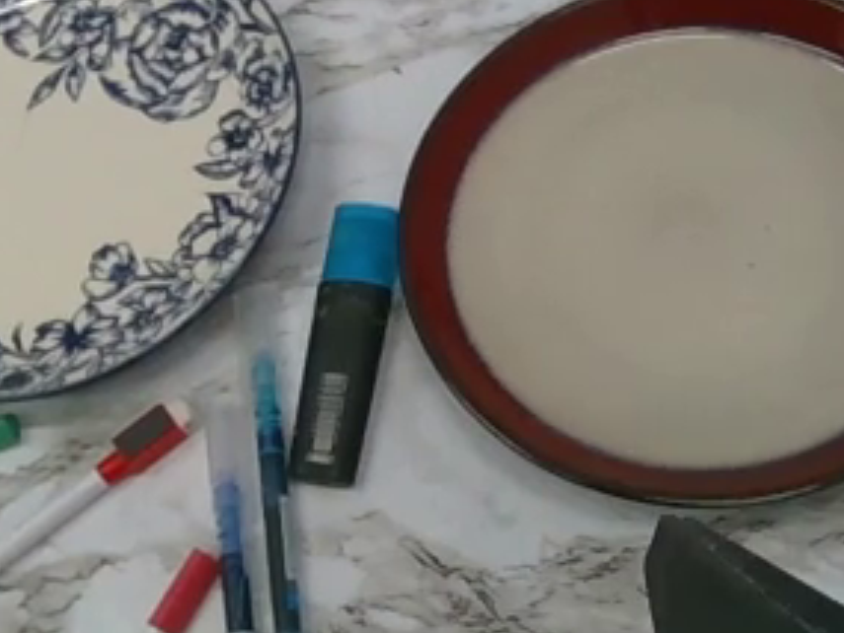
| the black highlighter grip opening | 1.1 inches |
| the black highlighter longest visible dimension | 4.1 inches |
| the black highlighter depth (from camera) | 16.7 inches |
